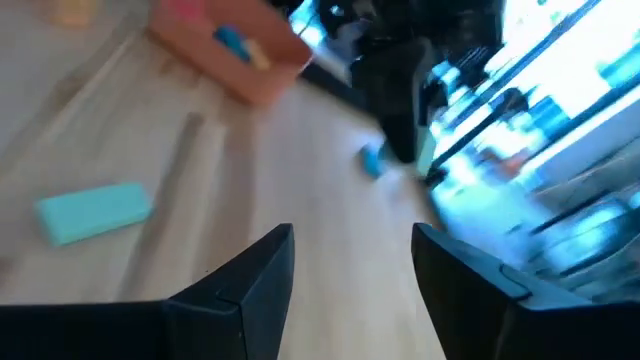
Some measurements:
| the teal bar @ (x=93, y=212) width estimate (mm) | 32 |
